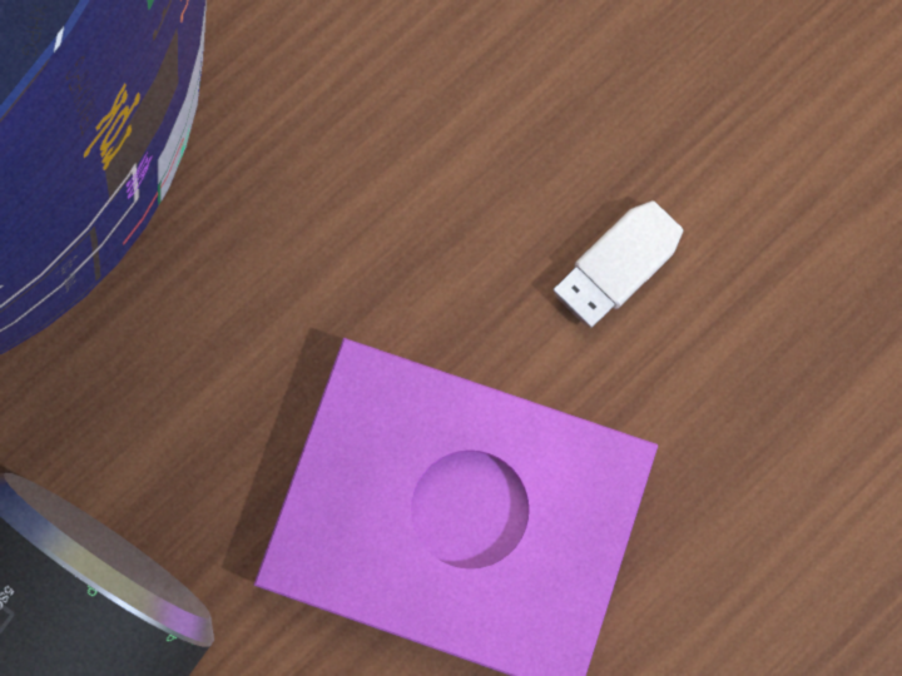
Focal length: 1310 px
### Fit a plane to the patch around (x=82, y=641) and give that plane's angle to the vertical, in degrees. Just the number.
64

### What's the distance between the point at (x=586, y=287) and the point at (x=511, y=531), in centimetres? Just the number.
6.7

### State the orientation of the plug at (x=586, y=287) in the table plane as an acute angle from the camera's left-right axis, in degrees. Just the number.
44

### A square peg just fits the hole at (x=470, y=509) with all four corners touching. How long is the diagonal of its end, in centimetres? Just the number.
3.0

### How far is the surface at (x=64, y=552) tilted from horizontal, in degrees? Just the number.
44

